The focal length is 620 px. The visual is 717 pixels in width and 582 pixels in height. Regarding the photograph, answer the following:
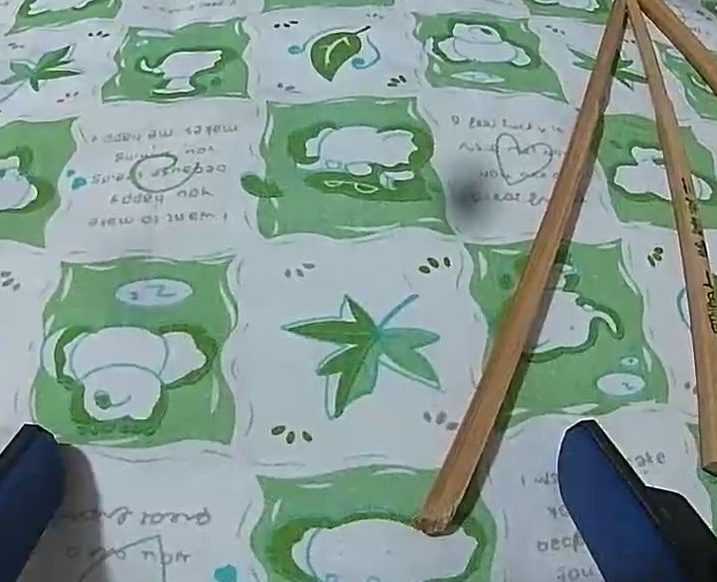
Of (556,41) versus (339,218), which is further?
(556,41)

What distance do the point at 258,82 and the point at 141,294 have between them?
0.07 meters

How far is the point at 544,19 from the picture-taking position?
19.6 centimetres

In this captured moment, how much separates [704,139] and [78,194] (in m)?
0.19

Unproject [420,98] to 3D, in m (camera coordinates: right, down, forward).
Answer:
(0.018, -0.054, 0.167)

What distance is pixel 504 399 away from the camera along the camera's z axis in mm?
122

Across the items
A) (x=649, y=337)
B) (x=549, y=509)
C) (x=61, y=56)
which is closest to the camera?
(x=549, y=509)

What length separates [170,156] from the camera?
149 mm

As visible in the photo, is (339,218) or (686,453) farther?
(339,218)

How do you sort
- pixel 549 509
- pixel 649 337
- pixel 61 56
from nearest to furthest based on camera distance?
pixel 549 509 < pixel 649 337 < pixel 61 56

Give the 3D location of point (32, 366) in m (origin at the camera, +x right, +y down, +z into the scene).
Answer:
(-0.069, 0.017, 0.117)

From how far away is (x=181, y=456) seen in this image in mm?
111

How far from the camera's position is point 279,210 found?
143mm

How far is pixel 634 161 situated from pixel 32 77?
18.4 centimetres

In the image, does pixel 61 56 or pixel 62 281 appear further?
pixel 61 56

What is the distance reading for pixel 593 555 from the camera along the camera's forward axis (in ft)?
0.32

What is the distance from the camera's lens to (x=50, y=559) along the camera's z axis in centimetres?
9.7

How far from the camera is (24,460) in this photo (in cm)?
9.3

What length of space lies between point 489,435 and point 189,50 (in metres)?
0.14

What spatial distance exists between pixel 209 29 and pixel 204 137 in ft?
0.17

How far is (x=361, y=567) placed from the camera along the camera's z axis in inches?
4.06

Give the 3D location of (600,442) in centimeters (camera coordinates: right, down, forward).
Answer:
(4.4, 2.8, 10.2)

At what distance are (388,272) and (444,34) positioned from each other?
0.309ft
